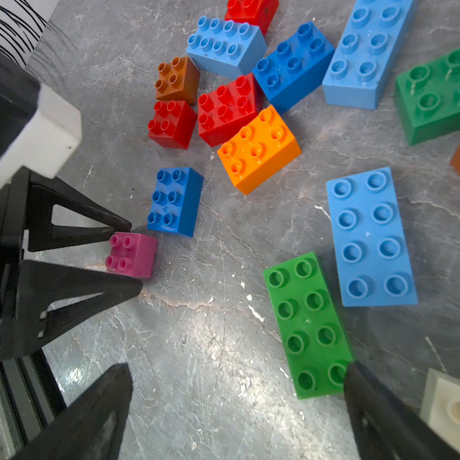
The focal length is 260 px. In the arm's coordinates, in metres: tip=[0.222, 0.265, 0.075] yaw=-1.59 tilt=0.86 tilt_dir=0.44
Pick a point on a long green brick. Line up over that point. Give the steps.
Long green brick: pixel (307, 325)
Where the gripper would land: (278, 357)
Offset right in the picture ≈ 0.016 m
Offset up in the picture ≈ 0.015 m
Picture right, in the arm's axes = (cos(yaw), sin(yaw)) = (cos(-1.59), sin(-1.59)) = (-0.019, -1.000)
Picture up, in the arm's axes = (-sin(yaw), cos(yaw)) = (1.000, -0.019)
Move = offset right × picture right + offset up × picture up = 0.016 × (-0.019, -1.000) + 0.015 × (1.000, -0.019) = (0.015, -0.016) m
Target = tip + move = (0.222, 0.265) + (0.015, -0.016) = (0.237, 0.249) m
Distance to move = √(0.015² + (-0.016)²) = 0.022 m
Lined up before moving (within 0.02 m)? 0.022 ≥ 0.02, so no
